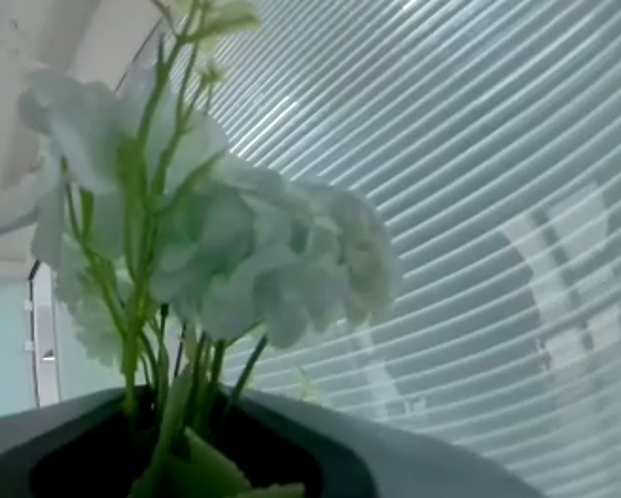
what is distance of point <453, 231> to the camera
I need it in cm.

Somewhere near 35.2 cm.

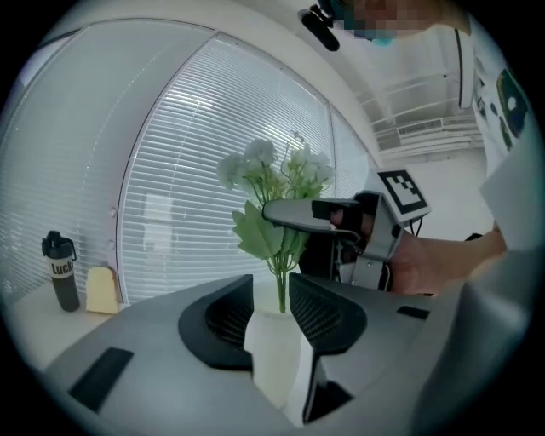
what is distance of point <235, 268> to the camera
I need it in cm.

Somewhere near 47.4 cm.

